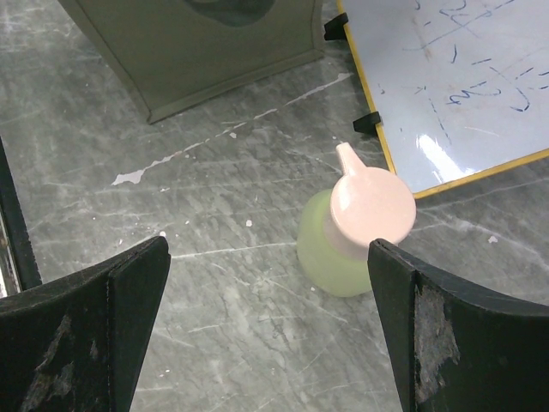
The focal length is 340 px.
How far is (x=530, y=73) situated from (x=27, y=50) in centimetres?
60.1

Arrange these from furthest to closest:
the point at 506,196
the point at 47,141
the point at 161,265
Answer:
the point at 47,141, the point at 506,196, the point at 161,265

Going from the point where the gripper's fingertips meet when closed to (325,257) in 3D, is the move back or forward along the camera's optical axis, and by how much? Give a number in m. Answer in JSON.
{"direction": "forward", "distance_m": 0.088}

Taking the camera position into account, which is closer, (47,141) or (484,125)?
(484,125)

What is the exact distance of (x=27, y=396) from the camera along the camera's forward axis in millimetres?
68

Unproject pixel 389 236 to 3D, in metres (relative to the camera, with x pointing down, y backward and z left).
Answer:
(0.018, -0.181, -0.059)

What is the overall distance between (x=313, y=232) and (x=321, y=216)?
1.5 centimetres

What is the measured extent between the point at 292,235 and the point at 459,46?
26.3 cm

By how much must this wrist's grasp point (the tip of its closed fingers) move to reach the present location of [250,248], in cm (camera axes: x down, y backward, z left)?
(3.1, -21.4, 2.9)

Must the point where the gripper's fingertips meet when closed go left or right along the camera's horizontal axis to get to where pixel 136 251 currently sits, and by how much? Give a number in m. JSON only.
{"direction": "left", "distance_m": 0.049}

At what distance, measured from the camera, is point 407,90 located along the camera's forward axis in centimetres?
37.0

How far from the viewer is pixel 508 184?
386 mm

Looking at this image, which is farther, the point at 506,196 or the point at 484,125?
the point at 506,196

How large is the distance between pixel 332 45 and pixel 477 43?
180 mm

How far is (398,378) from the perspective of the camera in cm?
11.5

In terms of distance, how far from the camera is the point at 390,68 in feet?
1.26

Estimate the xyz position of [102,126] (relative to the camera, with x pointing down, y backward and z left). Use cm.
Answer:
(-9.5, -41.4, 22.1)

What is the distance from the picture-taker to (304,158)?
1.306 feet

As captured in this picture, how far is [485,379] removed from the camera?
0.07m

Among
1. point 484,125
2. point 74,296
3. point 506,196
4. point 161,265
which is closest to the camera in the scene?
point 74,296

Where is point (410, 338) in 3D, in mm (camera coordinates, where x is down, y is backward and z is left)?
(42, -104, -40)

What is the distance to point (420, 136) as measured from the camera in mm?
353

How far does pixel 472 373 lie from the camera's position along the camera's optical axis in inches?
2.84

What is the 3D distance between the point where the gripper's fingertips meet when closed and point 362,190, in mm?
68

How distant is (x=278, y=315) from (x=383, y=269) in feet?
0.77

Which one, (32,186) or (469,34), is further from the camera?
(32,186)

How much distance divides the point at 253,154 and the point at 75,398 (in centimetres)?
33.7
